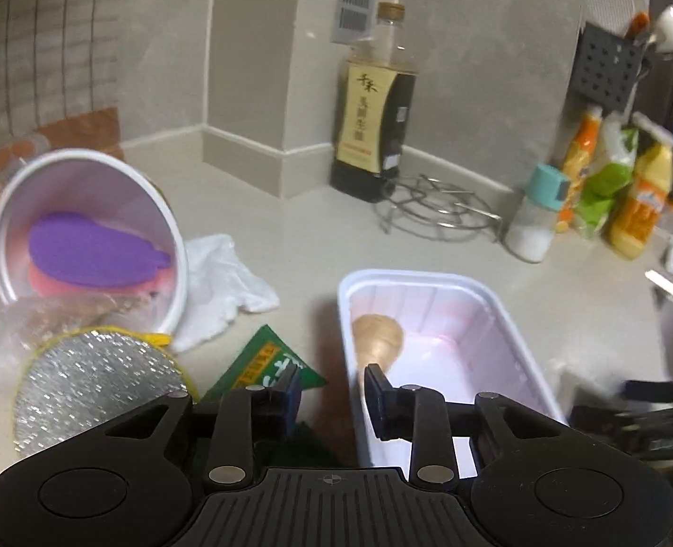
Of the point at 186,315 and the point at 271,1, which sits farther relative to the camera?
the point at 271,1

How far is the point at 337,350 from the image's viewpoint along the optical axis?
9.95 inches

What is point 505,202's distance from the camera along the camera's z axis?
17.39 inches

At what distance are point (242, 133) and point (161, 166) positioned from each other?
13.9 centimetres

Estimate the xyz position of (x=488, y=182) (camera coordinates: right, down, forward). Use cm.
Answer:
(21.4, -12.9, 45.4)

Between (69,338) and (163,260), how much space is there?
9.3 cm

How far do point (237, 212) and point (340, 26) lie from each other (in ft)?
0.909

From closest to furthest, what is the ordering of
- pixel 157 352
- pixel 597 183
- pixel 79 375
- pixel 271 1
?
pixel 79 375, pixel 157 352, pixel 271 1, pixel 597 183

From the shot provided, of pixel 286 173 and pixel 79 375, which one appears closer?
pixel 79 375

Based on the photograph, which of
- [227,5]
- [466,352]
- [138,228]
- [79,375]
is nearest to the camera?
[79,375]

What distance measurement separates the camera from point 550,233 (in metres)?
0.384

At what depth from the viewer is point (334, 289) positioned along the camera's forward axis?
30.8 centimetres

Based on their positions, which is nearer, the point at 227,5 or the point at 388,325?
the point at 388,325

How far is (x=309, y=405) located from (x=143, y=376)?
10.3cm

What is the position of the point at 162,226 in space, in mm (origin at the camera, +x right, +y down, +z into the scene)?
(-99, -28, 184)

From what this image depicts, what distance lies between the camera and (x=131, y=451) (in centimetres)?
5.9

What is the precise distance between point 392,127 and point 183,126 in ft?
1.067

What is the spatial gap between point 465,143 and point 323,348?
0.375 metres

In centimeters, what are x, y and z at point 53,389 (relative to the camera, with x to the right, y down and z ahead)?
(-13.8, 5.5, 12.5)

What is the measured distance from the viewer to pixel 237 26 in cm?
38.8

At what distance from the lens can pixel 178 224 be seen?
0.367m

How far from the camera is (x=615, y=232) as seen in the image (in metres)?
0.495

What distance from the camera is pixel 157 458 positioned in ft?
0.191
